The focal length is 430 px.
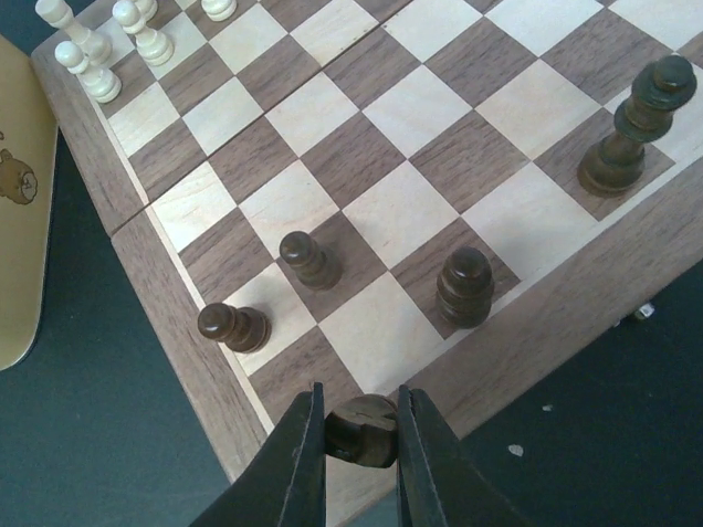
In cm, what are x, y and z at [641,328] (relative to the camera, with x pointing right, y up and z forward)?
(9.8, -2.2, 14.6)

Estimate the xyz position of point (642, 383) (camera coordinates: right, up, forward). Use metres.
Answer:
(0.095, -0.040, 0.141)

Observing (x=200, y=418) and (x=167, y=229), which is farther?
(x=167, y=229)

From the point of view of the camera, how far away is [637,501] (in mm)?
132

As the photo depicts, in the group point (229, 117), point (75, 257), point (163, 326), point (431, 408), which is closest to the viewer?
point (431, 408)

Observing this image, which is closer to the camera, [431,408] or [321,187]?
[431,408]

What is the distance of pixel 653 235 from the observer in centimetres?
13.1

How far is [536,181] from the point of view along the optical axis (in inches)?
5.71

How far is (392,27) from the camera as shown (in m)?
0.179

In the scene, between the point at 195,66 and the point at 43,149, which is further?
the point at 43,149

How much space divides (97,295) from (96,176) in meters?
0.057

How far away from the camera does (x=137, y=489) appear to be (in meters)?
0.172

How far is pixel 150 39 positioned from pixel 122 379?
0.515ft

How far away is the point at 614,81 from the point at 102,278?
0.231m

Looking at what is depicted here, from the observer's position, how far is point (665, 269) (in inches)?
5.03

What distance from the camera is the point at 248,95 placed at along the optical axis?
18.7 cm

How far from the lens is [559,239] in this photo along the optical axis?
0.452 feet

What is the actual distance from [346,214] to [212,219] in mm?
55

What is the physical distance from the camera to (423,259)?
146mm

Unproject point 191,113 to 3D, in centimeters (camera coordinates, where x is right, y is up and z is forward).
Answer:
(-7.2, 6.7, 19.2)

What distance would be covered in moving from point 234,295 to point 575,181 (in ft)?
0.407

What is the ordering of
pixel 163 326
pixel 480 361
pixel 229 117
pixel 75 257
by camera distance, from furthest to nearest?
pixel 75 257 > pixel 229 117 > pixel 163 326 > pixel 480 361

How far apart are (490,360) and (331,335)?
0.051 meters
